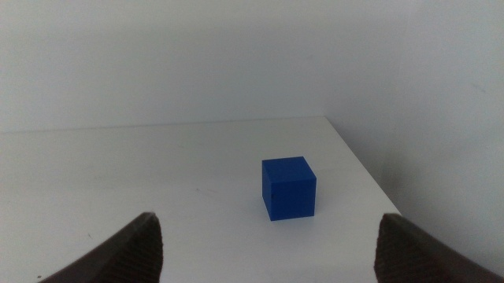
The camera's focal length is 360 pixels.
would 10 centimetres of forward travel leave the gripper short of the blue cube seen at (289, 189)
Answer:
yep
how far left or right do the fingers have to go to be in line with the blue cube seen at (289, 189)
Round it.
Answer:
3 centimetres right
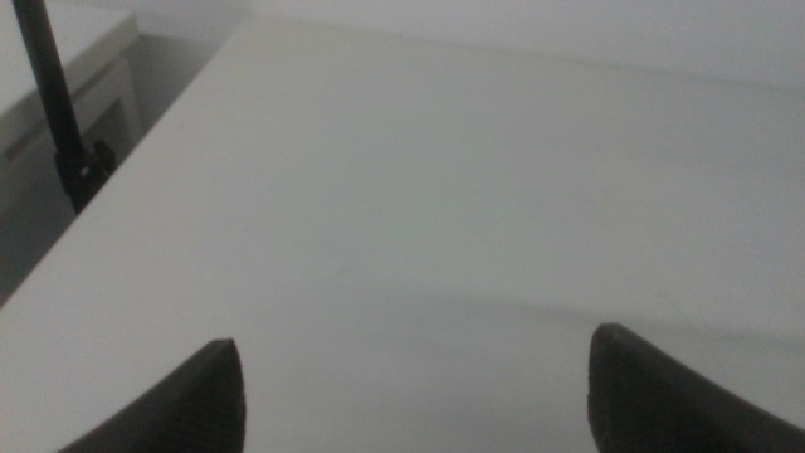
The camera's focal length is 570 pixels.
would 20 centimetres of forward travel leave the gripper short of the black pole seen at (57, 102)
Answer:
yep
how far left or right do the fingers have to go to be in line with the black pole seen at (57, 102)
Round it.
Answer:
24 centimetres left
